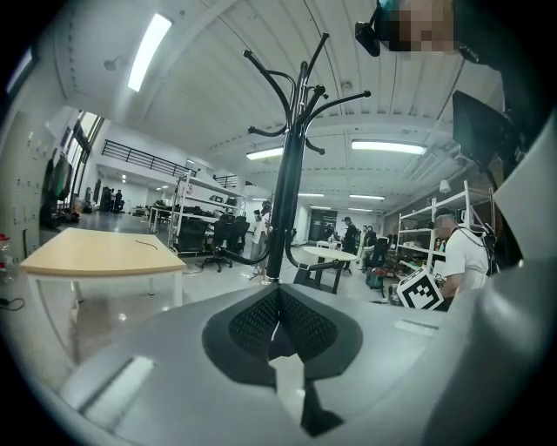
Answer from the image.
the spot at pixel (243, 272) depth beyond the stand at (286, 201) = 2.32 m
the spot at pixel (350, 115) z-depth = 1.51 m
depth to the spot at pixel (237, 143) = 2.64 m
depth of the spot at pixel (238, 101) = 1.57 m
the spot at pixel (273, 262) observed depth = 0.28 m
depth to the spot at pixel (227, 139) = 2.69 m
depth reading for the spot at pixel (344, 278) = 2.96 m
